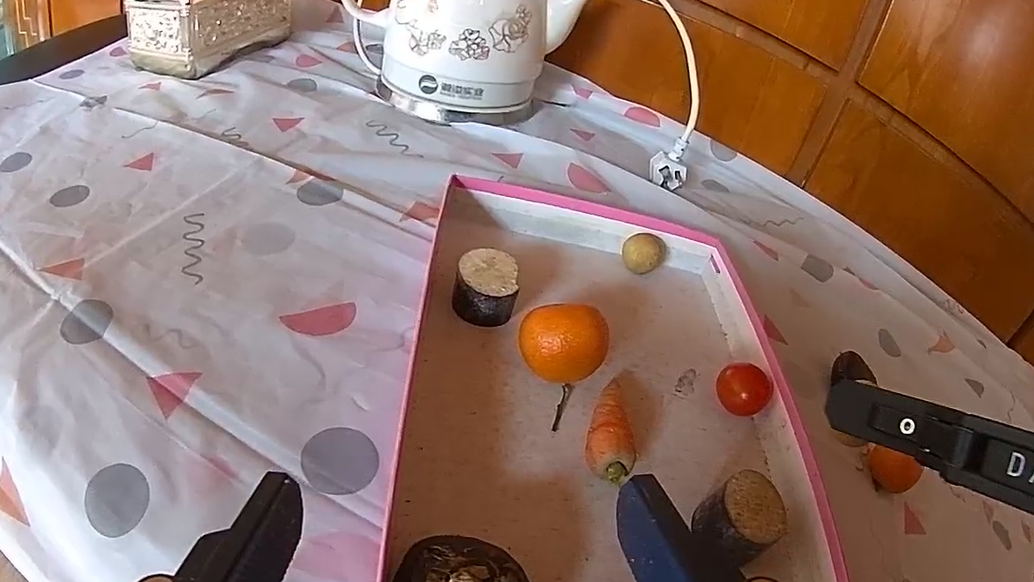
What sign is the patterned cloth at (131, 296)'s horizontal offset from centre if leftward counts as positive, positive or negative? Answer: positive
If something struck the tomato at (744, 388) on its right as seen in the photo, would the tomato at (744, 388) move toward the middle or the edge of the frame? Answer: the middle
